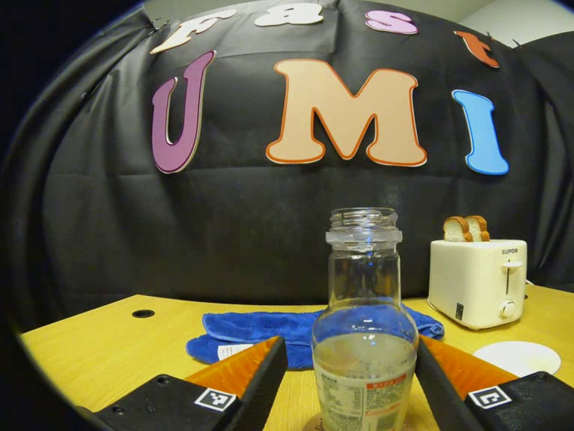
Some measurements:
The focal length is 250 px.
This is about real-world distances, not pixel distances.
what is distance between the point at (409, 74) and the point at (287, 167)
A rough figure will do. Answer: 17 in
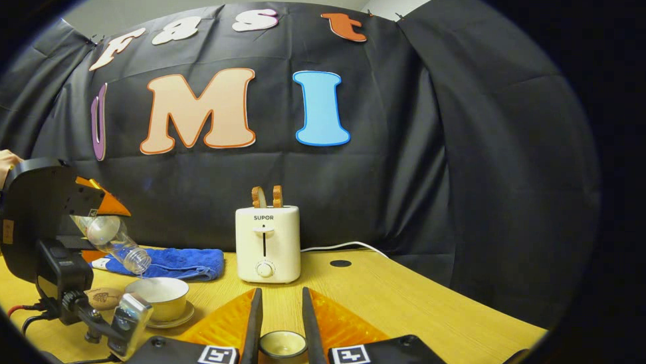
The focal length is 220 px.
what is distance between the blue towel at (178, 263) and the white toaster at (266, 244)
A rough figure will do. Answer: 9 in
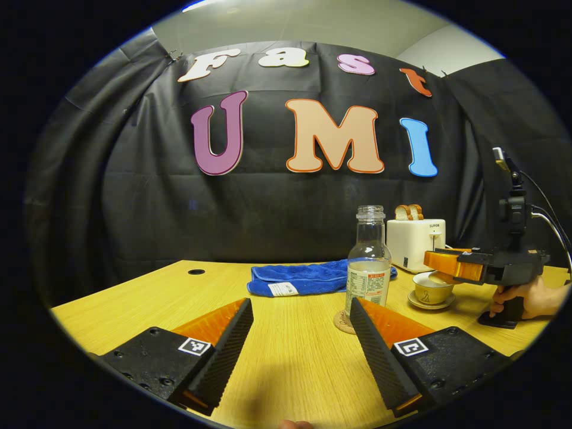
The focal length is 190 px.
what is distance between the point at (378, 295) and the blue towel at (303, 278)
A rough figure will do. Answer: 9 in
